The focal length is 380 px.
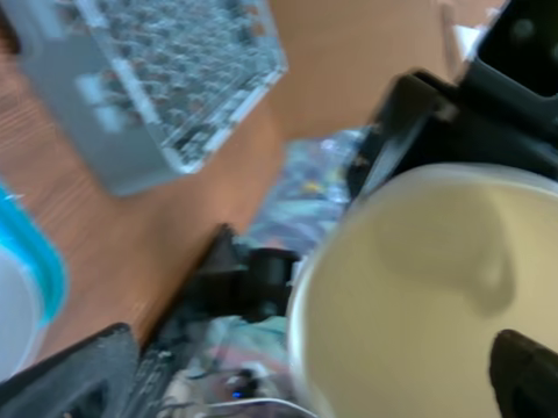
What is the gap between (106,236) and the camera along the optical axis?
45.2 centimetres

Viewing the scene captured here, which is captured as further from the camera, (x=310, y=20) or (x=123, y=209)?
(x=310, y=20)

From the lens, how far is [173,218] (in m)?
0.563

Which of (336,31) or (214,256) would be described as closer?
(214,256)

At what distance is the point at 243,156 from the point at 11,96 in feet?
1.451

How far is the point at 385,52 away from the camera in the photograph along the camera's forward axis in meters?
0.812

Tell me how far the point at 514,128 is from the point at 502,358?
4.91 inches

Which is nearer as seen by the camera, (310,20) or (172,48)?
(172,48)

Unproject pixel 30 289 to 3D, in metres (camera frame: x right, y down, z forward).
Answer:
(-0.195, 0.064, 0.316)

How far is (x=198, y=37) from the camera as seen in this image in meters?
0.643

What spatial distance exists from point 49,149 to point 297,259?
0.985ft

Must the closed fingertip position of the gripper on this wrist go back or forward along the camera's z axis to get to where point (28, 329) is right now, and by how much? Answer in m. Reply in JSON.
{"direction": "forward", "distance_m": 0.220}

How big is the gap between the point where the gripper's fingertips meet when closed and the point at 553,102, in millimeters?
149

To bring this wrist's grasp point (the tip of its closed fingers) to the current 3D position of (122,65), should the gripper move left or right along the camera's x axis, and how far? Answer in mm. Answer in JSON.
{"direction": "left", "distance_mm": 156}

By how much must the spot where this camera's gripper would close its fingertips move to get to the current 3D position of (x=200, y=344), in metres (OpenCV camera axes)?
(-0.115, 0.152, 0.434)

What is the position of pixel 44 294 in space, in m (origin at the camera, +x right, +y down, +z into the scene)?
(-0.215, 0.079, 0.367)

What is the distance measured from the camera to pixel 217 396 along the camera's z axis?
1.564m

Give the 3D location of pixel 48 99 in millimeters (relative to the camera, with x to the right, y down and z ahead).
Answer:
(-234, -112, 407)

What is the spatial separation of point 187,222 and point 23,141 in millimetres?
245

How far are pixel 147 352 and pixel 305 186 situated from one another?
0.766 metres

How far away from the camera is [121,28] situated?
502 mm

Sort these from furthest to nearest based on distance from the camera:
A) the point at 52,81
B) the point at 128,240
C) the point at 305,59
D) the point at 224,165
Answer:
the point at 305,59, the point at 224,165, the point at 128,240, the point at 52,81

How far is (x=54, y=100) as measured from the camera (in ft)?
1.332

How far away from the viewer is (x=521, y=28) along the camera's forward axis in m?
0.144

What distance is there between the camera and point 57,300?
0.368 metres

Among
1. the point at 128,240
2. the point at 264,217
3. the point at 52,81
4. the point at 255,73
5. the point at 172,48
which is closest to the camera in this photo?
the point at 52,81

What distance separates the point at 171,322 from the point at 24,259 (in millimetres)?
188
